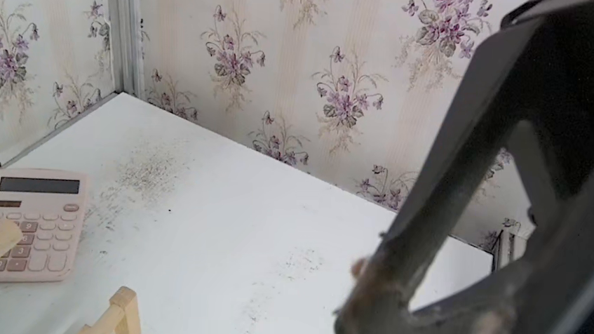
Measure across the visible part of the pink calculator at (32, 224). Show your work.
Real span ≈ 15.0 cm
Edge pixels: (30, 281), (35, 169)
Span in pixels = √((35 − 30)² + (281 − 169)²) = 112 px
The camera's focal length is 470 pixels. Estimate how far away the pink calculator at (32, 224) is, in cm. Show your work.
Distance from the camera = focal length × real span / span in pixels = 470 × 15.0 / 112 = 62.9 cm
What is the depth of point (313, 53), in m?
0.76
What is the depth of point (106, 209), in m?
0.67
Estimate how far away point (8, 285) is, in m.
0.56
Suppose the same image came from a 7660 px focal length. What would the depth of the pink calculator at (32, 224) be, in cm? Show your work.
Distance from the camera = focal length × real span / span in pixels = 7660 × 15.0 / 112 = 1025.9 cm
